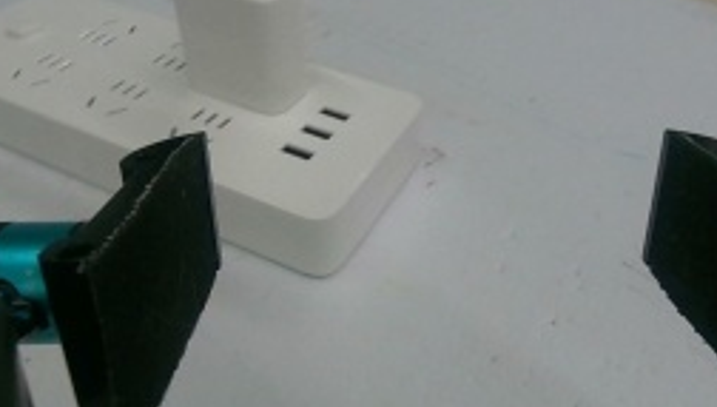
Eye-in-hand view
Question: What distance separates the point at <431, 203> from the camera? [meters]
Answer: 0.254

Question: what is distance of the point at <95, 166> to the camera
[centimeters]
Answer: 24.6

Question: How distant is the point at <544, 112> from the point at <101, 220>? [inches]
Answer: 10.3

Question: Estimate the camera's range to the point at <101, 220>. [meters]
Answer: 0.080

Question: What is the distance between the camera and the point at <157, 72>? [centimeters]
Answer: 26.7

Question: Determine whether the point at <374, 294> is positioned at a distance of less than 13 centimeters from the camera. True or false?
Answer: False.

